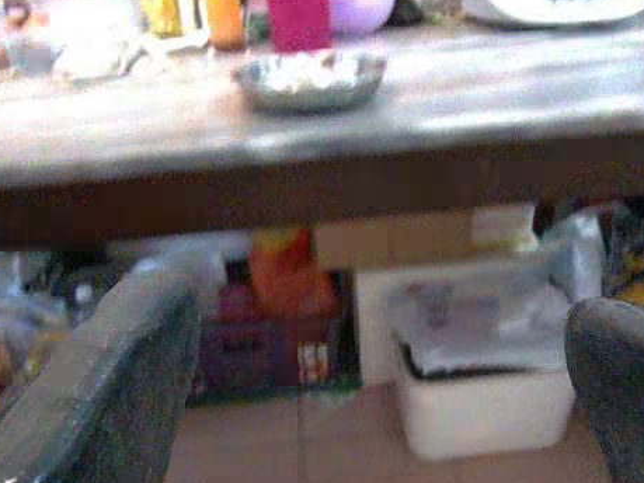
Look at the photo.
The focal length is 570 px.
Which one is farther, camera-wise: pixel (90, 462) or pixel (274, 281)?
(A) pixel (90, 462) (B) pixel (274, 281)
B
What is the true 3D distance from pixel (90, 462) to pixel (58, 257)?
(A) 1.229 m (B) 1.995 m
A
Pick the farther one: pixel (34, 403) or pixel (58, 257).
(A) pixel (58, 257) (B) pixel (34, 403)
A
Depth to pixel (519, 254), please.
(A) 1.069 m (B) 2.266 m
A
